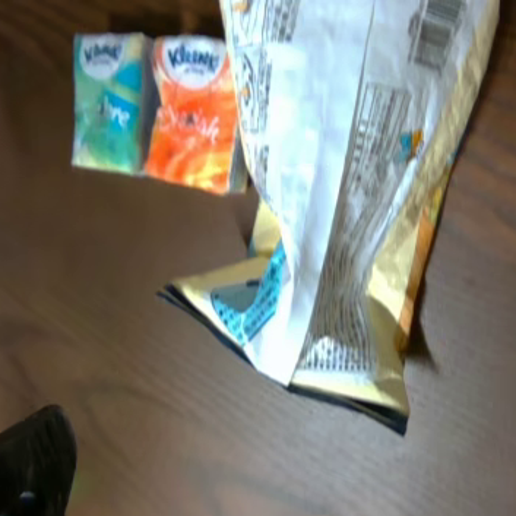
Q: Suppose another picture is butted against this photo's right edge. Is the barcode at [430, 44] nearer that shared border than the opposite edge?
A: Yes.
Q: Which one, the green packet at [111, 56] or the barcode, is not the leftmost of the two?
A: The barcode.
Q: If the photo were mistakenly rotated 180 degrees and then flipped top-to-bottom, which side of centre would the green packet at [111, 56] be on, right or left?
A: Right.
